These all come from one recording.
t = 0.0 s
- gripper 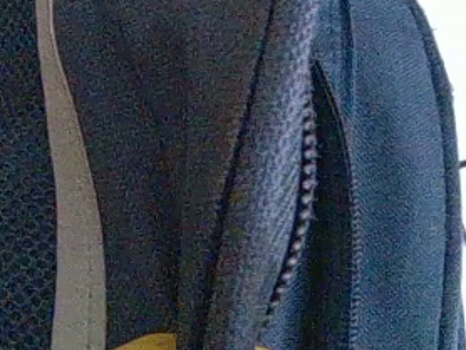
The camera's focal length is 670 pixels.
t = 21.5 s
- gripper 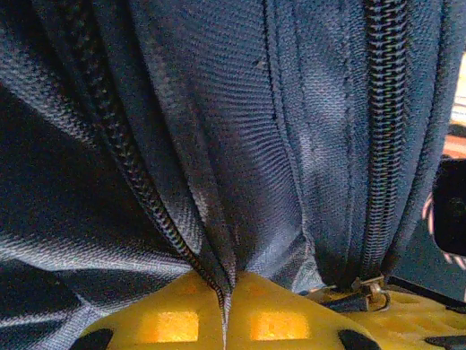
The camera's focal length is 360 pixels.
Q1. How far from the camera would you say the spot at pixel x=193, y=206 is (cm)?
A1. 8.9

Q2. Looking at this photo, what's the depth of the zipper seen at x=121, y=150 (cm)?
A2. 7.5

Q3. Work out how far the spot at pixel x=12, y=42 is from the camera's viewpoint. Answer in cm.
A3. 5.9

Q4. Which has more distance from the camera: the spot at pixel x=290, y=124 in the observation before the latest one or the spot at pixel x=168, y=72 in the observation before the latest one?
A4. spot at pixel x=168, y=72 in the observation before the latest one

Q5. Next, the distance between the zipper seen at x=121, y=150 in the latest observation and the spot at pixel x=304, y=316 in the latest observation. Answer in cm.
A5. 5.0

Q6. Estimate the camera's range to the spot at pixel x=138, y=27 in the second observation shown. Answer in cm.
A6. 6.8

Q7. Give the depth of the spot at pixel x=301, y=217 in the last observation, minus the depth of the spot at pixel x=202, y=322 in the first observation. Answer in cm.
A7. 5.3

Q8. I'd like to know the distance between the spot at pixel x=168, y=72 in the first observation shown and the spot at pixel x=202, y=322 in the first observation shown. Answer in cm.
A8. 3.5

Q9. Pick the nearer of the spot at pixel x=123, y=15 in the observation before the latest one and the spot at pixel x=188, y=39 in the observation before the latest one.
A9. spot at pixel x=188, y=39 in the observation before the latest one

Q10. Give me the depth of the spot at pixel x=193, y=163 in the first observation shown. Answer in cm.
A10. 7.1

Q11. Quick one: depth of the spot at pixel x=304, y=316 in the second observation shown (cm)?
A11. 7.1

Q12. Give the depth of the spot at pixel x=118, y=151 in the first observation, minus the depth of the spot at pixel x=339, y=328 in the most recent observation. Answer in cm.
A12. 4.3

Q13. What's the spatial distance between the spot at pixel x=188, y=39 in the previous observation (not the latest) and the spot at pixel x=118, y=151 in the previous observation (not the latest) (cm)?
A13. 3.6

